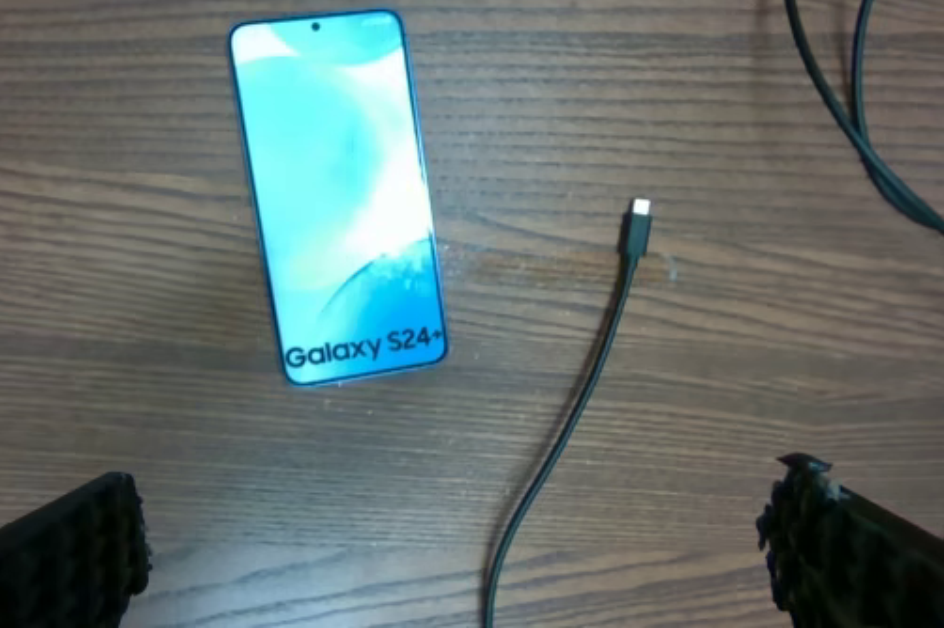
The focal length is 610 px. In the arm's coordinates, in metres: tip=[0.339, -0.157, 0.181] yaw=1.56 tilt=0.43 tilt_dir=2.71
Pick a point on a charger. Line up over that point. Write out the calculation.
Charger: pixel (636, 228)
Going straight down, the gripper lands at: (362, 338)
Offset right in the image ≈ 0.129 m
Offset up in the image ≈ 0.050 m
Image right, in the arm's axes = (cos(yaw), sin(yaw)) = (cos(1.56), sin(1.56)) = (0.011, 1.000)
Image up, in the arm's axes = (-sin(yaw), cos(yaw)) = (-1.000, 0.011)
Move = offset right × image right + offset up × image up = 0.129 × (0.011, 1.000) + 0.050 × (-1.000, 0.011) = (-0.049, 0.130) m
New position = tip + move = (0.339, -0.157) + (-0.049, 0.130) = (0.290, -0.027) m
Length of the move = √((-0.049)² + 0.130²) = 0.139 m
Lined up already (within 0.02 m)? 0.139 ≥ 0.02, so no
